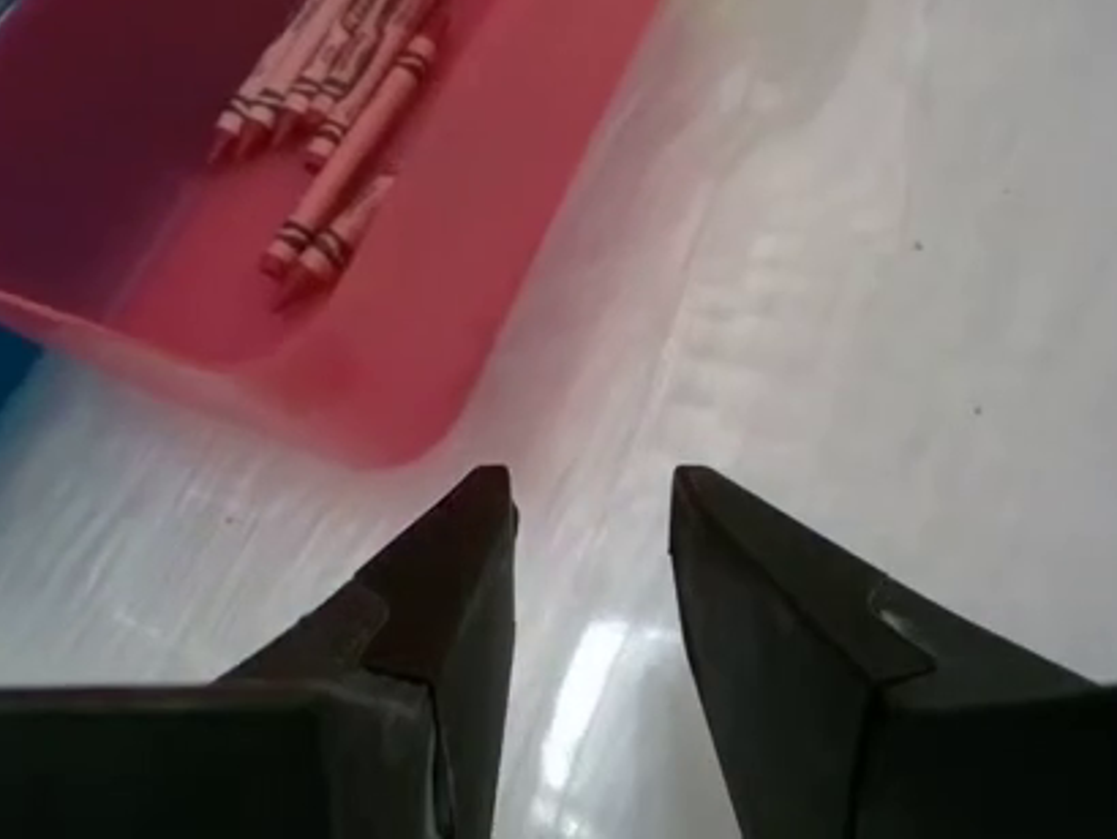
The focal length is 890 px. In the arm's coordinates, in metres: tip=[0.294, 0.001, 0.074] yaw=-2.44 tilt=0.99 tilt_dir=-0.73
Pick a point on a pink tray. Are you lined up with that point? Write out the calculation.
Pink tray: pixel (44, 208)
Spot straight below the gripper: (643, 675)
Gap right in the image ~ -0.133 m
Gap up in the image ~ 0.110 m
Image right, in the arm's axes = (cos(yaw), sin(yaw)) = (cos(-2.44), sin(-2.44)) = (-0.764, -0.645)
Image up, in the arm's axes = (-sin(yaw), cos(yaw)) = (0.645, -0.764)
Move = gap right * image right + gap up * image up = -0.133 * (-0.764, -0.645) + 0.110 * (0.645, -0.764) = (0.173, 0.002) m
Goal = tip + move = (0.294, 0.001) + (0.173, 0.002) = (0.467, 0.003) m
Length of the move = sqrt(0.173**2 + 0.002**2) = 0.173 m
Lined up (within 0.02 m)? 0.173 >= 0.02, so no
